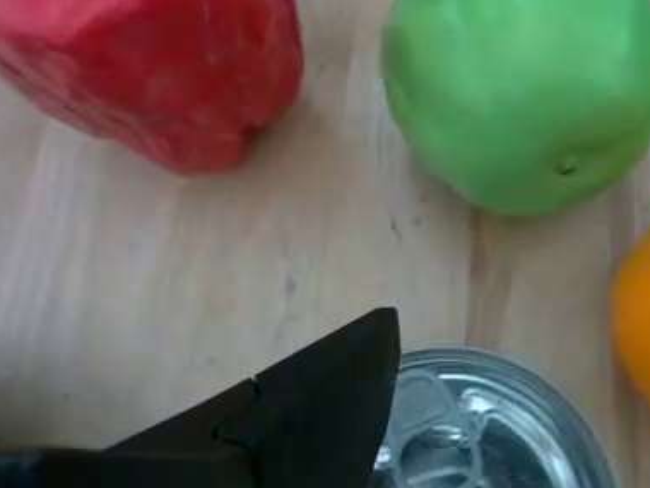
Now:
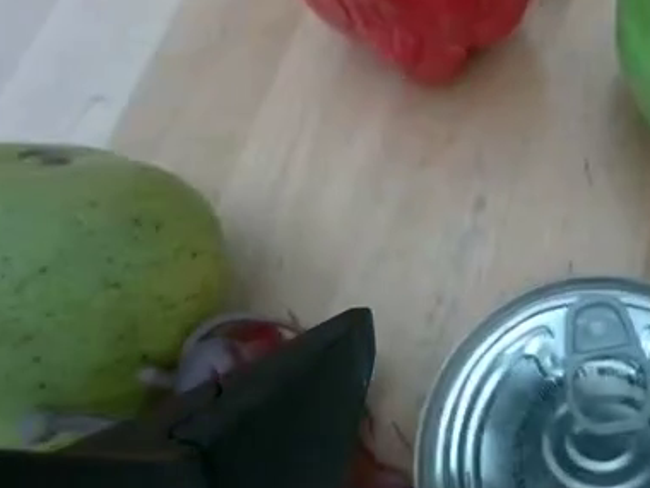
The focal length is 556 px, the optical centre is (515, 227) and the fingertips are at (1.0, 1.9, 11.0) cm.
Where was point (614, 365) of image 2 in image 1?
[438, 435]
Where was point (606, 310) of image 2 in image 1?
[421, 384]
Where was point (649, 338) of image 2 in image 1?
[467, 401]
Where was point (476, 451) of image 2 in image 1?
out of view
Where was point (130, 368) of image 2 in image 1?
out of view
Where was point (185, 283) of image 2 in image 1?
out of view
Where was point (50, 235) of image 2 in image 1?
out of view
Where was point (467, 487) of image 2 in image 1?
out of view
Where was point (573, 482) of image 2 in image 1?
out of view
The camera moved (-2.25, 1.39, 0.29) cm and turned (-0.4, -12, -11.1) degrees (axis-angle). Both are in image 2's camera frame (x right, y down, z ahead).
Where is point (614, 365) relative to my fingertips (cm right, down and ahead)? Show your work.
Match in image 1: (438, 435)
Lens distortion: small
Without the rotation = (438, 435) rotated by (0.4, 12, 11.1) degrees = (517, 420)
Disparity in x = 517 - 614 = -97 px
Pixels from centre = 517 - 515 = 2 px
Depth = (focal length · move right - pixels from centre · move ahead) / disparity = (556 · (-2.25) - 2 · 0.29) / (-97) = (-1251 - 0.58) / (-97) = -1251.58 / (-97) = 12.9 cm
Right of the camera = (x - centre x) · depth / focal length = (614 - 515) · 12.9 / 556 = 2.3 cm
Down from the camera = (y - centre y) · depth / focal length = (365 - 227) · 12.9 / 556 = 3.2 cm
Offset = (right, down, depth) - fingertips = (2.3, 3.2, 12.9) - (1.0, 1.9, 11.0) = (1.3, 1.3, 1.9) cm
Would the fingertips close on that exact spot? no
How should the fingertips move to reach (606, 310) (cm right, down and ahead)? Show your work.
Match in image 1: (421, 384)
Lens distortion: small
Without the rotation = (421, 384) rotated by (0.4, 12, 11.1) degrees = (510, 368)
Disparity in x = 510 - 606 = -96 px
Pixels from centre = 510 - 515 = -5 px
Depth = (focal length · move right - pixels from centre · move ahead) / disparity = (556 · (-2.25) - (-5) · 0.29) / (-96) = (-1251 - (-1.45)) / (-96) = -1249.55 / (-96) = 13.0 cm
Right of the camera = (x - centre x) · depth / focal length = (606 - 515) · 13.0 / 556 = 2.1 cm
Down from the camera = (y - centre y) · depth / focal length = (310 - 227) · 13.0 / 556 = 1.9 cm
Offset = (right, down, depth) - fingertips = (2.1, 1.9, 13.0) - (1.0, 1.9, 11.0) = (1.1, 0.0, 2.0) cm
Would the fingertips close on that exact spot? no
